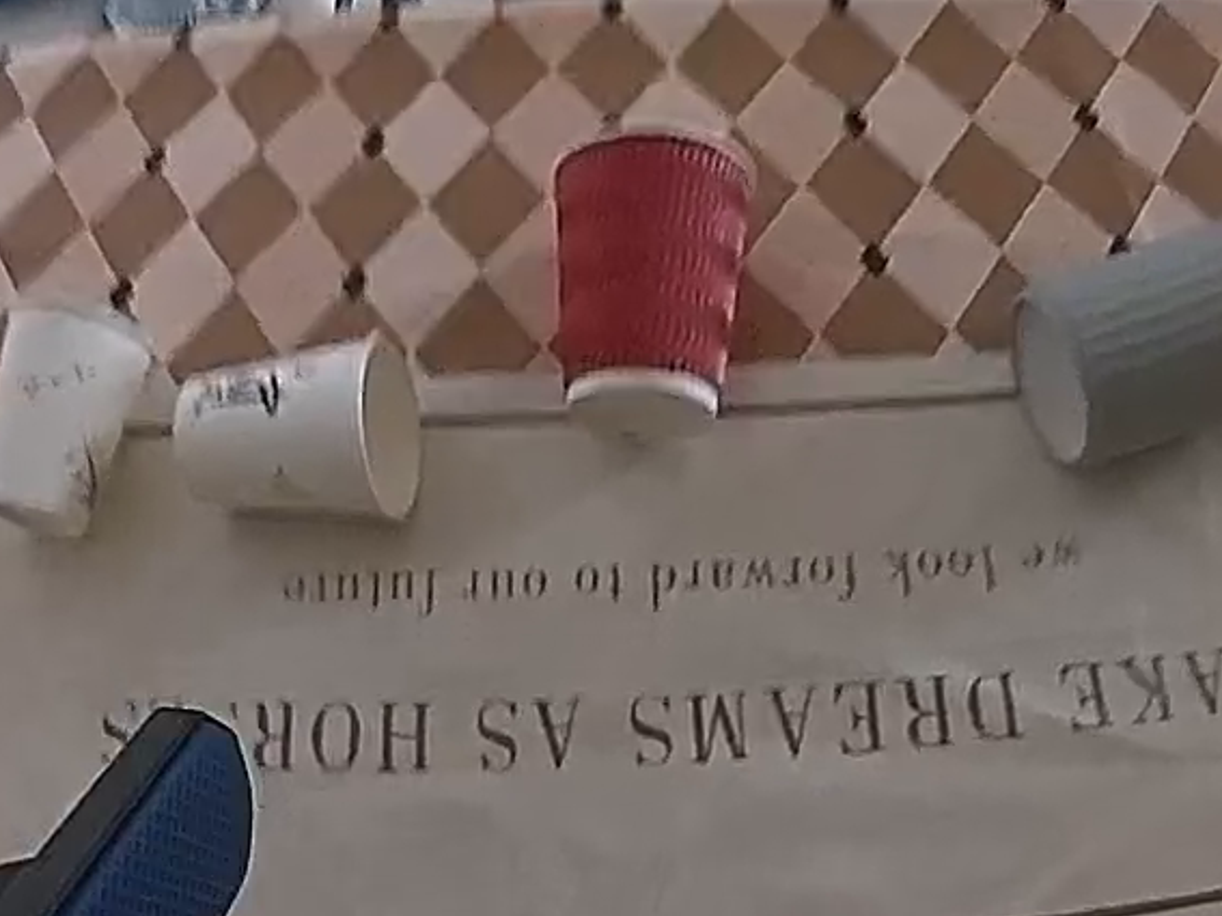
Moving rightward in the image from the red ribbed cup @ (656, 212), is the gripper heading toward or away from the calligraphy cup @ (307, 436)?
away from

If this picture were rotated 180 degrees, would the red ribbed cup @ (656, 212) end up to the right or left of the grey cup @ (1169, 339)?
right

If this photo were cut into a left photo and a right photo, which one, left or right, would the grey cup @ (1169, 339) mostly be missing from?
left

If I poke the calligraphy cup @ (307, 436) on its right side, will it slide toward the centre of the photo?
no

